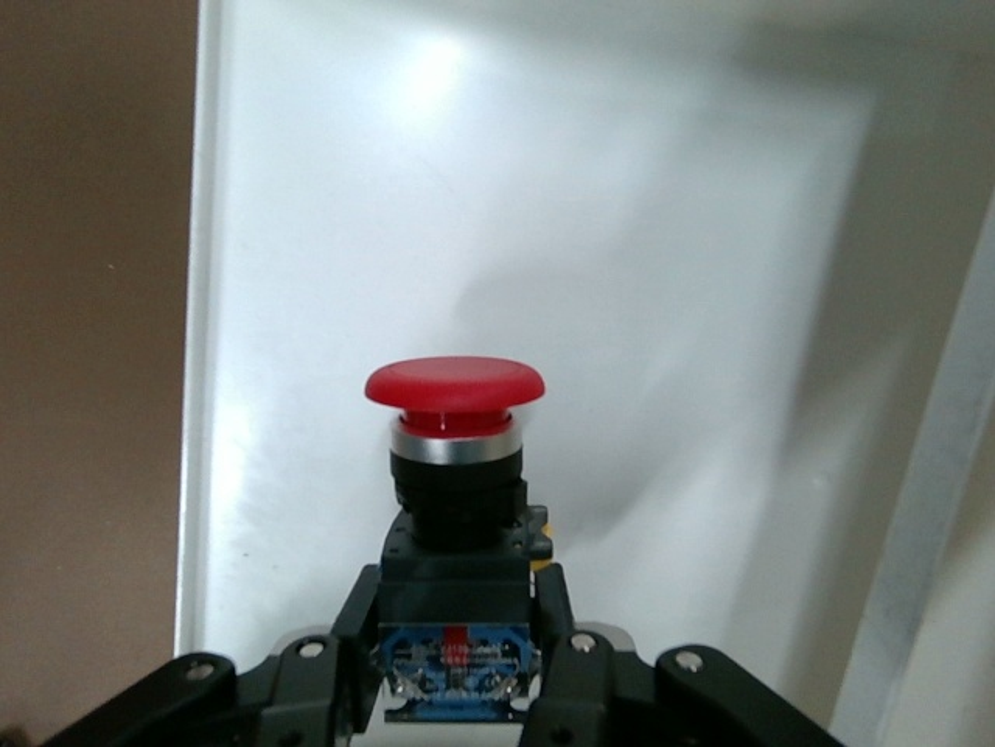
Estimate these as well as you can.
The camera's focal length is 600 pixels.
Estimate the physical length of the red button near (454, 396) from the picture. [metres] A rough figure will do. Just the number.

0.04

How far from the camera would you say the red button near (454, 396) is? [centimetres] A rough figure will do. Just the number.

13

